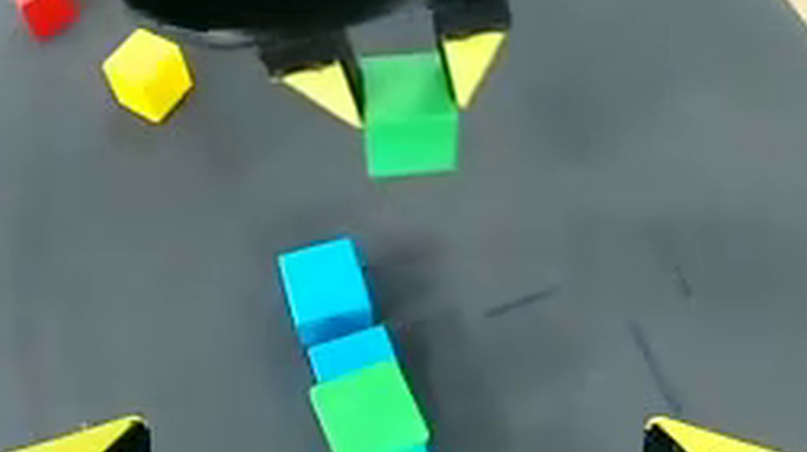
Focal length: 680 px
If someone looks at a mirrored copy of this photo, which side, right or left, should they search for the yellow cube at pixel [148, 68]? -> Right
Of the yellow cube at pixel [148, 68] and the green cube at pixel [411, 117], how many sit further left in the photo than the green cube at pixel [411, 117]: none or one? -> One
